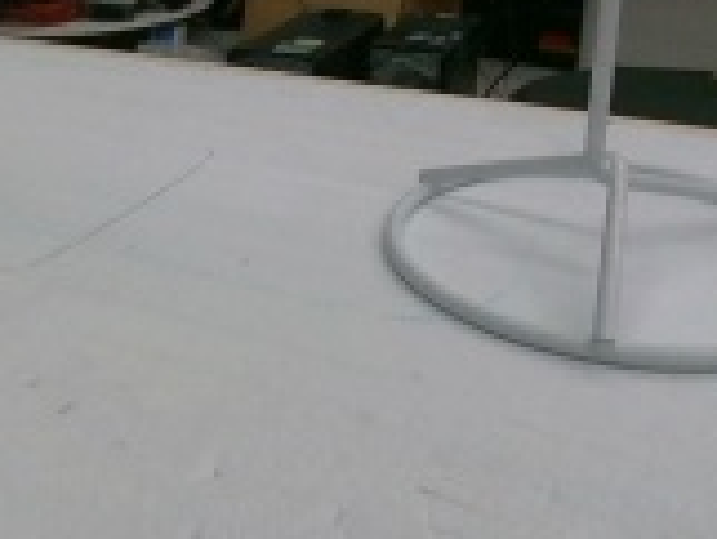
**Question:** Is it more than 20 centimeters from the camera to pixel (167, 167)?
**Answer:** yes

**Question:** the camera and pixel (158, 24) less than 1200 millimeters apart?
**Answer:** no

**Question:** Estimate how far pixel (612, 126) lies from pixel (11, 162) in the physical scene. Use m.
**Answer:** 0.251

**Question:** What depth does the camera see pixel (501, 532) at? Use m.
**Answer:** 0.202

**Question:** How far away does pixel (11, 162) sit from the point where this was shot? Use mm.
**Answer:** 371

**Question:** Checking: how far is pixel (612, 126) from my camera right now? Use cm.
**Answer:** 42.7

